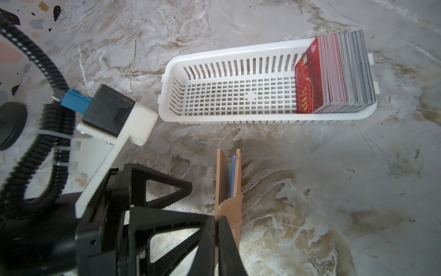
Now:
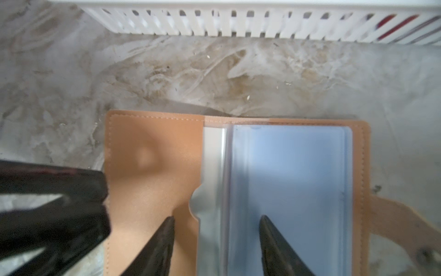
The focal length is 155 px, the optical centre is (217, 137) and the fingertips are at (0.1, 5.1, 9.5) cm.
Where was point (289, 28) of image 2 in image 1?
[258, 119]
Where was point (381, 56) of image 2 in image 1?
[301, 128]
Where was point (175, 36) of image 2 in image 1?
[208, 124]
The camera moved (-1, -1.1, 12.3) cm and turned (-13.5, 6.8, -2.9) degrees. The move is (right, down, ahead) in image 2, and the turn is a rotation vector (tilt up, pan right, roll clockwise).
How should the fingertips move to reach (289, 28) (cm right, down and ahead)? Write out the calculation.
In image 1: (258, 119)
Lens distortion: small, but non-square pixels can throw off triangulation
Depth by eye ≈ 9.5 cm
Right of the camera ≈ 4.4 cm
Down from the camera ≈ -6.2 cm
From the fingertips = (right, down, depth) - fingertips = (4.4, -6.2, 9.5) - (0.1, 5.1, 9.5) = (4.3, -11.3, 0.0) cm
If I closed now, would that point be between the fingertips? no
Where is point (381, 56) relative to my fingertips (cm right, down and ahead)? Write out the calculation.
In image 1: (301, 128)
Lens distortion: small
Corrected for the turn = (301, 128) rotated by (13.5, -6.8, 2.9) degrees = (282, 96)
Parallax in x = 282 - 381 = -99 px
Pixels from centre = 282 - 217 = 65 px
Depth = (focal length * move right - pixels from centre * move ahead) / parallax = (155 * (-1) - 65 * 12.3) / (-99) = (-155 - 799.5) / (-99) = -954.5 / (-99) = 9.6 cm
Right of the camera ≈ 10.2 cm
Down from the camera ≈ -4.7 cm
From the fingertips = (right, down, depth) - fingertips = (10.2, -4.7, 9.6) - (0.1, 5.1, 9.5) = (10.1, -9.8, 0.1) cm
If I closed now, would that point be between the fingertips? no
